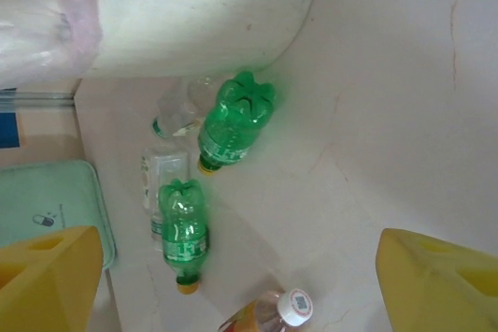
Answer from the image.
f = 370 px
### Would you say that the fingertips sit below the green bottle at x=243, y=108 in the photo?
yes

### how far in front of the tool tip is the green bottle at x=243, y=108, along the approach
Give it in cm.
roughly 25.8cm

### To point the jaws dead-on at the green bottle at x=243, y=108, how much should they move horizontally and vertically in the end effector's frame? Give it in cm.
right by 0.5cm; down by 8.7cm

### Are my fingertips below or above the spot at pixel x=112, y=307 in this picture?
above

